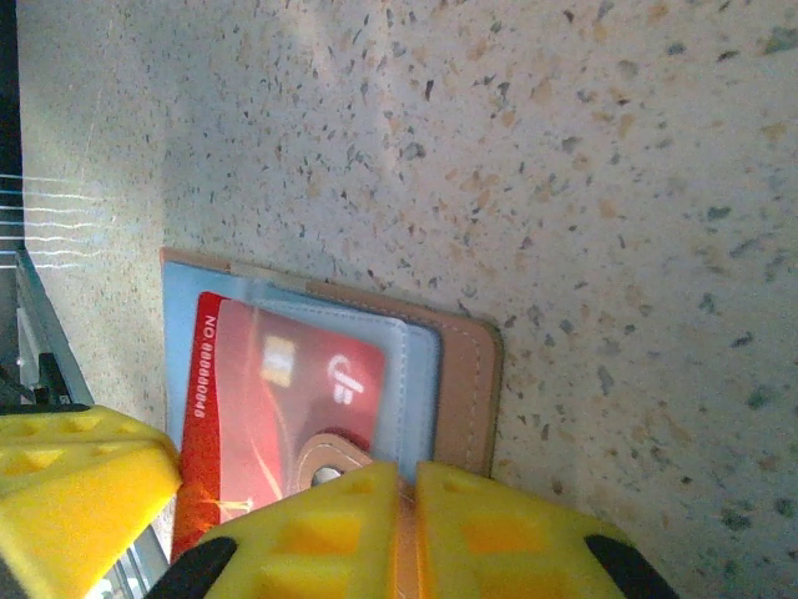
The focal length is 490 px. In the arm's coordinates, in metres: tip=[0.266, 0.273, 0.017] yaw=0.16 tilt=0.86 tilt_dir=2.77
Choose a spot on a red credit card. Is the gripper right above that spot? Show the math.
Red credit card: pixel (276, 381)
Going straight down, the gripper lands at: (442, 471)
Error right in the image ≈ -0.043 m
Error up in the image ≈ 0.014 m
Image right, in the arm's axes = (cos(yaw), sin(yaw)) = (cos(0.16), sin(0.16)) = (0.987, 0.159)
Image up, in the arm's axes = (-sin(yaw), cos(yaw)) = (-0.159, 0.987)
Move = error right × image right + error up × image up = -0.043 × (0.987, 0.159) + 0.014 × (-0.159, 0.987) = (-0.045, 0.007) m
Goal = tip + move = (0.266, 0.273) + (-0.045, 0.007) = (0.221, 0.280) m
Distance to move = √((-0.045)² + 0.007²) = 0.046 m
Lined up (within 0.02 m)? 0.046 ≥ 0.02, so no
